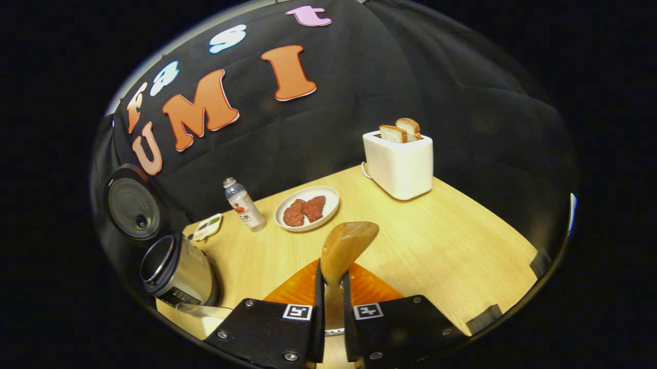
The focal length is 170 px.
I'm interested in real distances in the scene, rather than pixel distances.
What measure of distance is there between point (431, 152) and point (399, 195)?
14.2cm

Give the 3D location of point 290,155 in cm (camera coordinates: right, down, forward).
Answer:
(-15.7, -15.6, 64.9)

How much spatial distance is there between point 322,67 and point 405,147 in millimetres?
511

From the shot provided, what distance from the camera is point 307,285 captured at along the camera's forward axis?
94mm

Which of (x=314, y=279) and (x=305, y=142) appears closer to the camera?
(x=314, y=279)

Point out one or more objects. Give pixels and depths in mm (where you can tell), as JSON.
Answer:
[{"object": "small sauce dish", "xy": [207, 226], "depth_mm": 557}, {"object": "small bottle", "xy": [244, 205], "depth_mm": 422}, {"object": "wooden spoon", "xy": [348, 249], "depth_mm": 94}, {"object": "clear container", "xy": [205, 314]}, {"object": "white toaster", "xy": [399, 161], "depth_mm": 324}, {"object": "cooker", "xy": [177, 269]}]

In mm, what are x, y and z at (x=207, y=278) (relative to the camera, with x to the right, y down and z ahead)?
(-269, 223, 230)

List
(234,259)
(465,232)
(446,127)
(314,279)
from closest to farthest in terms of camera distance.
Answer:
(314,279), (465,232), (234,259), (446,127)

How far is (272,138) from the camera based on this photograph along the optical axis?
1.952 ft

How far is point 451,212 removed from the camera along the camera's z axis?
11.68 inches

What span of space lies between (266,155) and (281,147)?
72 mm

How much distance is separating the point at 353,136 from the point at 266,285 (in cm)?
66.0

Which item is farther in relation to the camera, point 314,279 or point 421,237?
point 421,237

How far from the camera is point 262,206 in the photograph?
61.2 cm

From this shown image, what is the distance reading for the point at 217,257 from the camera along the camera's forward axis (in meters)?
0.387

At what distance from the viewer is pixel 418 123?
0.642 meters

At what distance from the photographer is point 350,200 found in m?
0.479

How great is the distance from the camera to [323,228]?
1.326 feet
